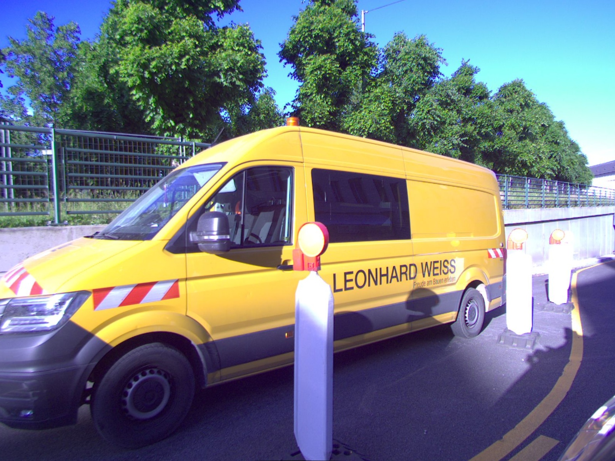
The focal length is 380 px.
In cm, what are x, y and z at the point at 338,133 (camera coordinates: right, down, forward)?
(33, -99, 403)

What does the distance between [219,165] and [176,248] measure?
0.85 meters

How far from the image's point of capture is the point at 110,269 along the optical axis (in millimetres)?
2519

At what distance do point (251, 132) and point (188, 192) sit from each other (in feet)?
3.11

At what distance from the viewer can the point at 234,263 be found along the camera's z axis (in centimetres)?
306

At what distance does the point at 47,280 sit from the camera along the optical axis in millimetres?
2463

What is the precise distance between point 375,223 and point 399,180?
1.85ft

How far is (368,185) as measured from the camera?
4.49 metres

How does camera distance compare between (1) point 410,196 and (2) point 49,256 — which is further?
(1) point 410,196

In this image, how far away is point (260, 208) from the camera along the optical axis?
4.33 m

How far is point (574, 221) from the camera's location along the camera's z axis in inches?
756

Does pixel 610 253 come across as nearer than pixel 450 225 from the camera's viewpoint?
No

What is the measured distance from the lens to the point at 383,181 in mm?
4354

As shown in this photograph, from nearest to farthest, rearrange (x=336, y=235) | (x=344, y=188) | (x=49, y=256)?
(x=49, y=256)
(x=336, y=235)
(x=344, y=188)

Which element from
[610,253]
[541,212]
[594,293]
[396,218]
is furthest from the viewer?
[610,253]

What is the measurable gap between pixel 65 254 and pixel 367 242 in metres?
2.75

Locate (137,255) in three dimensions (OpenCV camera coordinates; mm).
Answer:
(-1184, 166, 2637)

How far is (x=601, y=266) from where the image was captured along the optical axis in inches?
659

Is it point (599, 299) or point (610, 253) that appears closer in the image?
point (599, 299)

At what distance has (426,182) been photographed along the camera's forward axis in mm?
4916

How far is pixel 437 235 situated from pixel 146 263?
11.8 feet

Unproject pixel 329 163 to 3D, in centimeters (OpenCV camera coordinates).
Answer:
(22, -66, 386)

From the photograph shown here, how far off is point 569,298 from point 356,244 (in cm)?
591
